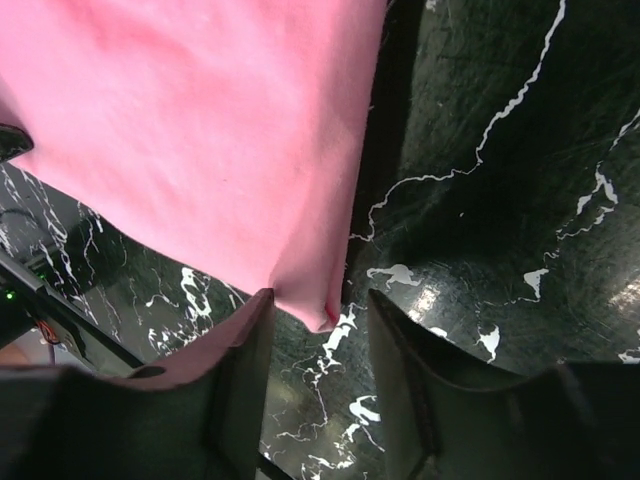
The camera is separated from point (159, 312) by 12 inches.
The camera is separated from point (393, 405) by 3 inches.
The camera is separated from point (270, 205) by 6 inches.
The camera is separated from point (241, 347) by 3 inches.
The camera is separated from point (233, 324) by 4 inches.
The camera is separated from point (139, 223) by 8 inches.
